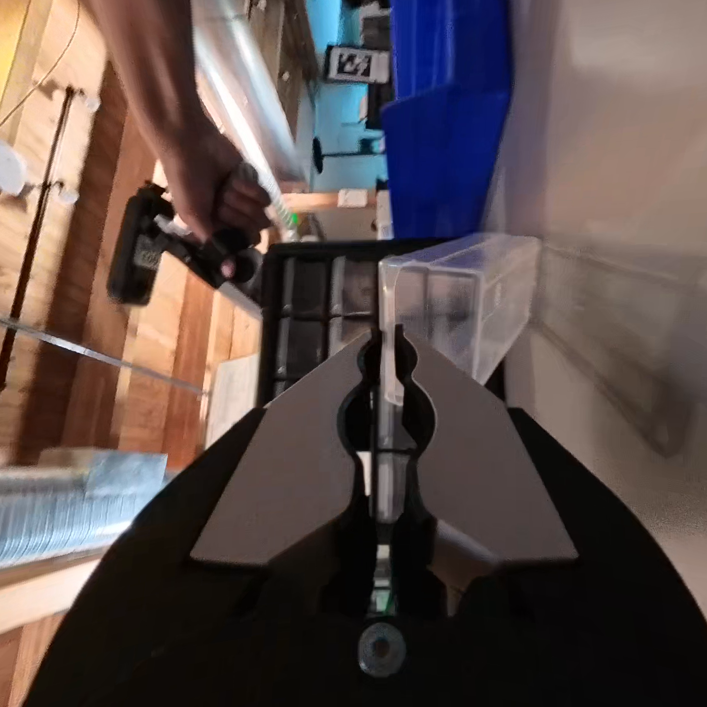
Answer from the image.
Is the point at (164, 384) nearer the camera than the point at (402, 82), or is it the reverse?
the point at (402, 82)
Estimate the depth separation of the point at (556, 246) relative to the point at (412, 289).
6.2 cm
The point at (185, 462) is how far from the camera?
434.5 cm
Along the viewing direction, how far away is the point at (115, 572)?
6.4 cm
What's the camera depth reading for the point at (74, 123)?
354.6 cm
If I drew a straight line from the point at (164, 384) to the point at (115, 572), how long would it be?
488.6 cm
